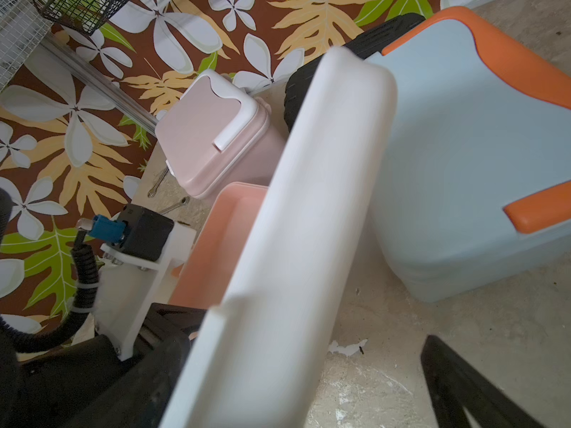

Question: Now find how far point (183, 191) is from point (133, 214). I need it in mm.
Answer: 471 mm

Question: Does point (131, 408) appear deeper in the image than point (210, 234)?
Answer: no

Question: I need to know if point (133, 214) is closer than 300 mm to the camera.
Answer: yes

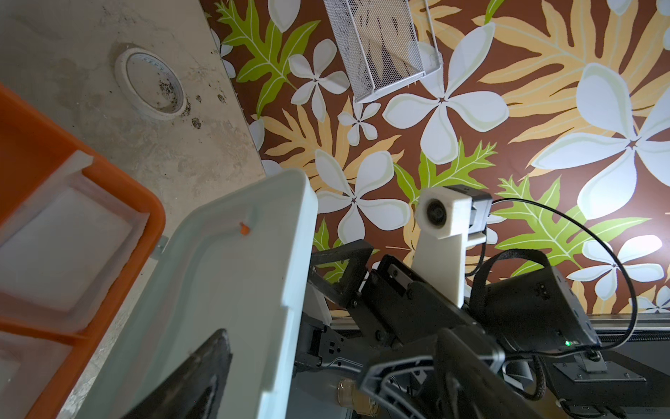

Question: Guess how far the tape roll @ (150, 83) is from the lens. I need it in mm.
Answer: 361 mm

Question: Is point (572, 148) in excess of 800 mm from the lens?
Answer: no

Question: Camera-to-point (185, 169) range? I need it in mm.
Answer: 392 mm

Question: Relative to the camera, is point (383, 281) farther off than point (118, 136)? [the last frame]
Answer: no

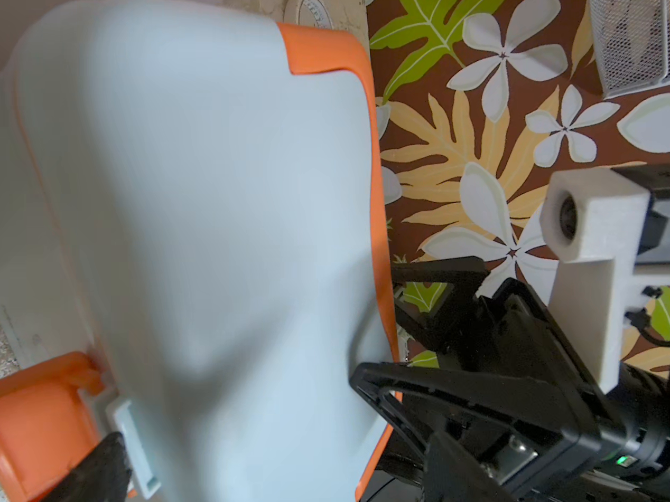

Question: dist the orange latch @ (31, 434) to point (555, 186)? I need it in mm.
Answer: 217 mm

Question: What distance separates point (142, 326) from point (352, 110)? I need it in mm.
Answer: 116 mm

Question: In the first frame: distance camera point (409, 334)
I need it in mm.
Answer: 264 mm

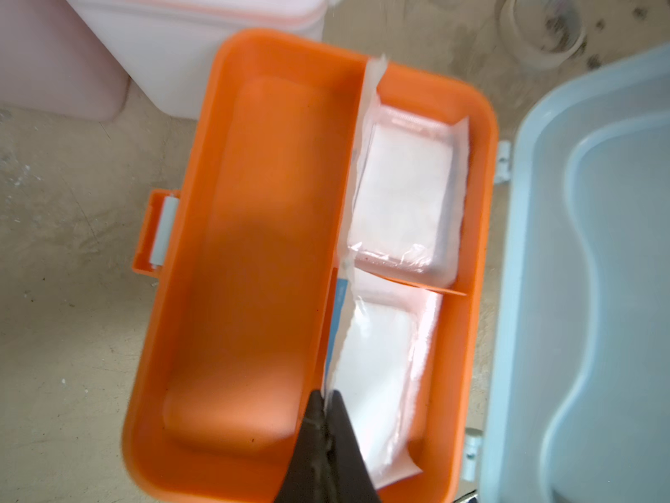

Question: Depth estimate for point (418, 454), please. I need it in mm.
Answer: 163 mm

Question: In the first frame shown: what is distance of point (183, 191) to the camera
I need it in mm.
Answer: 616 mm

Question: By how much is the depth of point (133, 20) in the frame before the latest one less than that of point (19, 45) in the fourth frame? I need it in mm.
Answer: 93 mm

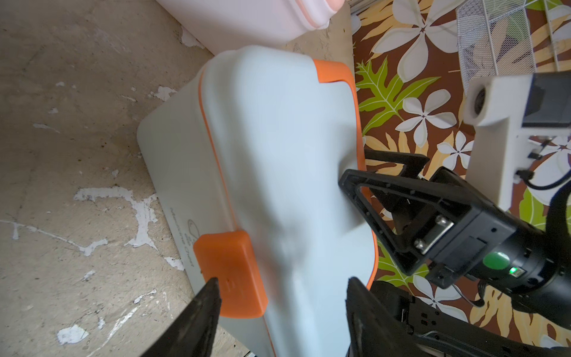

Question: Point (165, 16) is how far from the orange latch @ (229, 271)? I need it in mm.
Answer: 245 mm

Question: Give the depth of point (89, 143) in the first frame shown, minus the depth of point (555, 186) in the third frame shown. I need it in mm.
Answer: 540 mm

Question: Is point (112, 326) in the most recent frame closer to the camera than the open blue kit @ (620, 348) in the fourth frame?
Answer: no

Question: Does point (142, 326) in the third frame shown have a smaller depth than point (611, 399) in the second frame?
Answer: yes

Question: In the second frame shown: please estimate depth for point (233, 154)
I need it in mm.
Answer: 501 mm

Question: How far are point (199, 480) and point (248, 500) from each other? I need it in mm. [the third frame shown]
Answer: 19 mm

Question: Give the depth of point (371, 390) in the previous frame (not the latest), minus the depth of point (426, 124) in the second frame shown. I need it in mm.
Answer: -337 mm

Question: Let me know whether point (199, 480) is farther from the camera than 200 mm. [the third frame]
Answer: no

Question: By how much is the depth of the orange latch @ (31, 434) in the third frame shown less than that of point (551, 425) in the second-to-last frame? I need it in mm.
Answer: 56 mm

